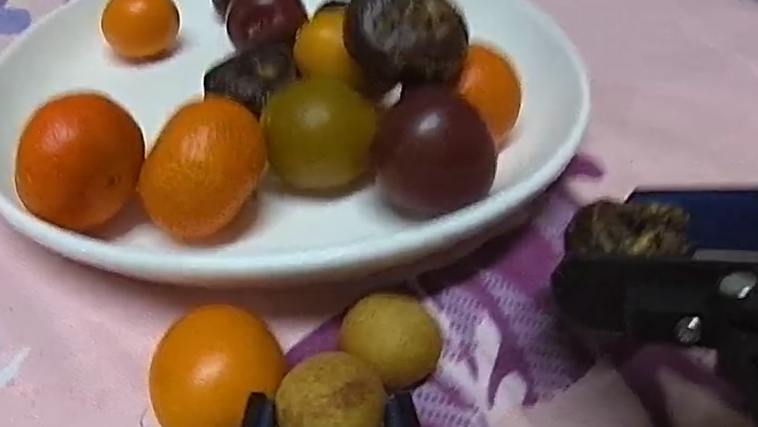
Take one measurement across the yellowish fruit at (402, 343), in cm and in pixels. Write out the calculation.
True size: about 2.7 cm
Opposite edges: (355, 304), (433, 370)
Apparent size = sqrt((433 - 355)^2 + (370 - 304)^2) = 102 px
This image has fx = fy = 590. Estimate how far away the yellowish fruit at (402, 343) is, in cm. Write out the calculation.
Distance from the camera = focal length * true size / apparent size = 590 * 2.7 / 102 = 15.6 cm
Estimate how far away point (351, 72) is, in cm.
19.3
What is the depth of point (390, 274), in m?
0.186
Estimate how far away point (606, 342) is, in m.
0.168
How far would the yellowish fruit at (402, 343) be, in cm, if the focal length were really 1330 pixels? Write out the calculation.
Distance from the camera = focal length * true size / apparent size = 1330 * 2.7 / 102 = 35.2 cm
